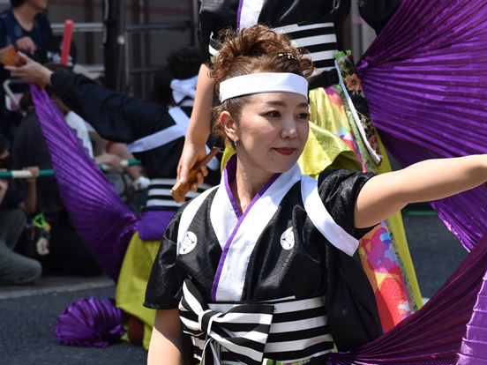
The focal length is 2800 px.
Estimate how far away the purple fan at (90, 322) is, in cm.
845.1
